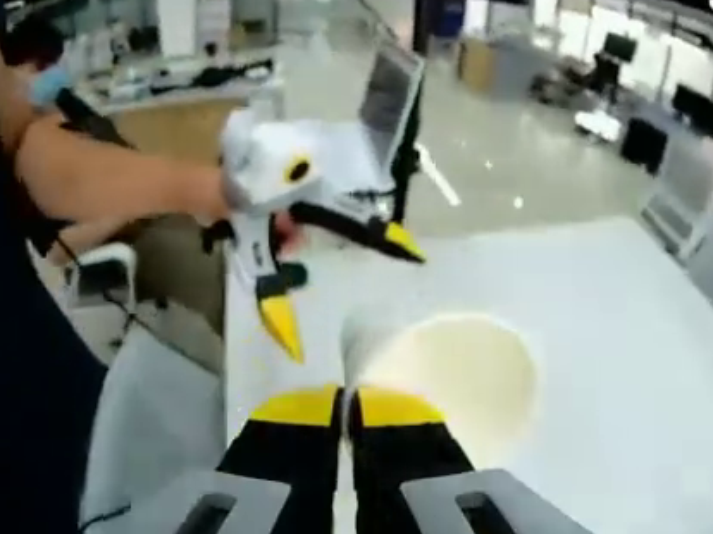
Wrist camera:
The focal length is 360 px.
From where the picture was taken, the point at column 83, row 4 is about 3.90 m away.
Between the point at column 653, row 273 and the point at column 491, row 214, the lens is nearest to the point at column 653, row 273.
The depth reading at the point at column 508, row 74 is 4.33 m.
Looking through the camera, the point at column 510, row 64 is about 4.23 m away.
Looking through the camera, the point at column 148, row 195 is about 0.33 m away.
